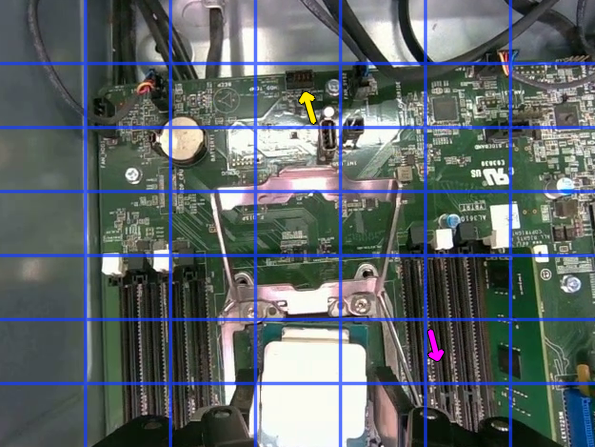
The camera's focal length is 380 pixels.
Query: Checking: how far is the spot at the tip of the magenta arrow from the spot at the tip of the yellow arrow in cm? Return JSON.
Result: {"estimate_cm": 13.3}
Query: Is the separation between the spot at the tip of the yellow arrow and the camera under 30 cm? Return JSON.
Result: {"estimate": true}
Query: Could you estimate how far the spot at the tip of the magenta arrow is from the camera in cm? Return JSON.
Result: {"estimate_cm": 16.3}
